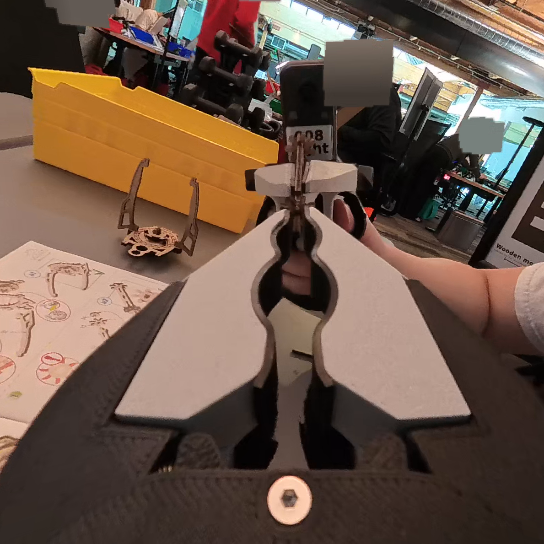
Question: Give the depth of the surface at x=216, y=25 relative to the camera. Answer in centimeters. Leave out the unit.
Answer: 208.4

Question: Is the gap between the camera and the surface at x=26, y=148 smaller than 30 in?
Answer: yes

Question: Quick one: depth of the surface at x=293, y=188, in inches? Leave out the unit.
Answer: 6.7

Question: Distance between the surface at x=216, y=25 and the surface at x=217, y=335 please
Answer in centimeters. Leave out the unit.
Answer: 249.7

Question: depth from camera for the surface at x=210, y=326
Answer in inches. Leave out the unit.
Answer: 3.4

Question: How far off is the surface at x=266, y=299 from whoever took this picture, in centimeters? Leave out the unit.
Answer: 10.1

